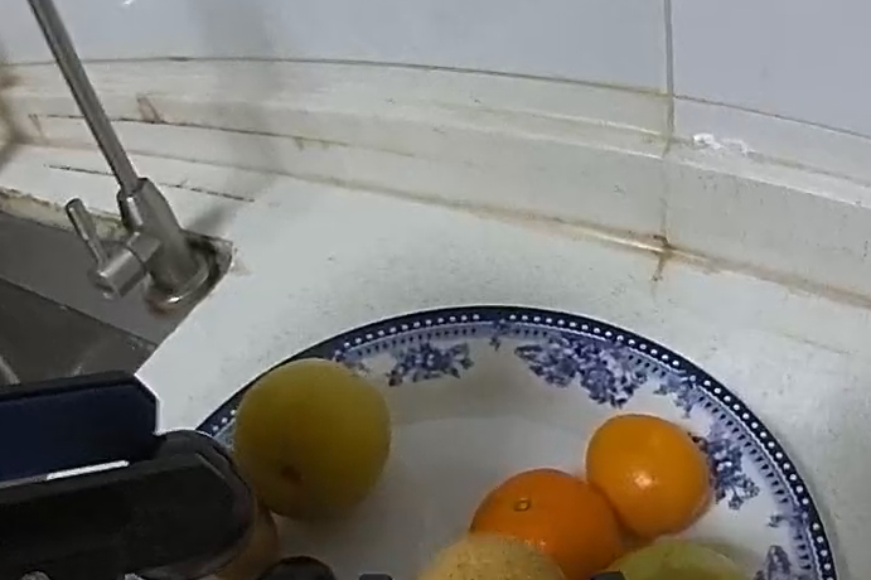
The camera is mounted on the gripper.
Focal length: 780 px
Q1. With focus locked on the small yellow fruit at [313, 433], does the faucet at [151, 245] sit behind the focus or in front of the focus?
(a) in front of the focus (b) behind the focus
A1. b

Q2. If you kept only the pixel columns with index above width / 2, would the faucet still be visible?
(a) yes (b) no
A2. b

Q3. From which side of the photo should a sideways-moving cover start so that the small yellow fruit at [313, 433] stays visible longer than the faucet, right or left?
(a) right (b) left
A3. b

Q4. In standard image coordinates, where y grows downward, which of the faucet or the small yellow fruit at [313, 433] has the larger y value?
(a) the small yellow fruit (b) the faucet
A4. a

